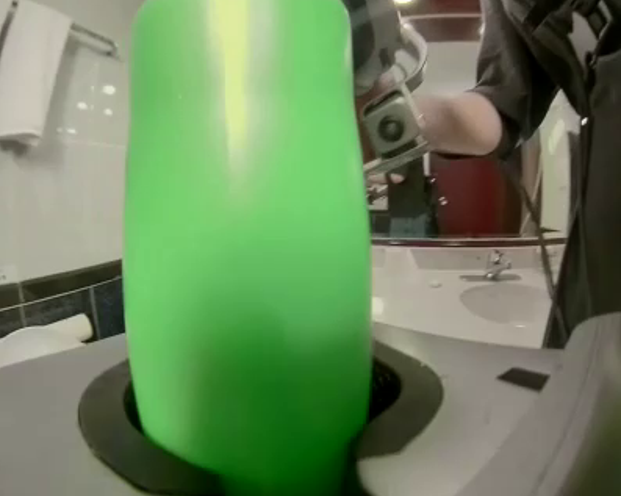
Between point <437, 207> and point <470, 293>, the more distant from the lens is point <437, 207>.
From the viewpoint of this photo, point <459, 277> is 0.93 meters away.
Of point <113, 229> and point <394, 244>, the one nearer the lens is point <113, 229>.
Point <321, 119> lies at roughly 0.06 meters from the camera.
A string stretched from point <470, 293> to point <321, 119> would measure 0.95 meters.
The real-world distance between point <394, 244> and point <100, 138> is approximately 1.22 meters.
